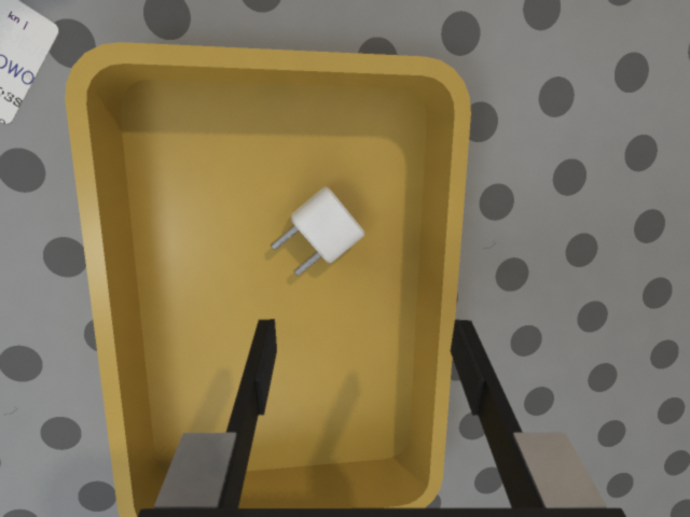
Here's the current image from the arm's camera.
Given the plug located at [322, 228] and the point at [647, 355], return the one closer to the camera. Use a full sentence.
Weighing the plug located at [322, 228] against the point at [647, 355] for camera distance, the nearer is the plug located at [322, 228].

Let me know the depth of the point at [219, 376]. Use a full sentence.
The scene depth at the point at [219, 376] is 26 cm.

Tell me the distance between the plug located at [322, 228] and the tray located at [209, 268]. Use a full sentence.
From the plug located at [322, 228] to the tray located at [209, 268] it is 7 cm.

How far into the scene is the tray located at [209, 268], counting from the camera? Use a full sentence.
Looking through the camera, the tray located at [209, 268] is about 24 cm away.

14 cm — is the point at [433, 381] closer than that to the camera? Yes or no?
No.

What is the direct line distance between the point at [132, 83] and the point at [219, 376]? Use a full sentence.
The distance separating the point at [132, 83] and the point at [219, 376] is roughly 16 cm.

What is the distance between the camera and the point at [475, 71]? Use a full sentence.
Along the camera's viewing axis, the point at [475, 71] is 24 cm out.

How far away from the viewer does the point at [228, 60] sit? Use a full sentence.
The z-distance from the camera to the point at [228, 60] is 18 cm.

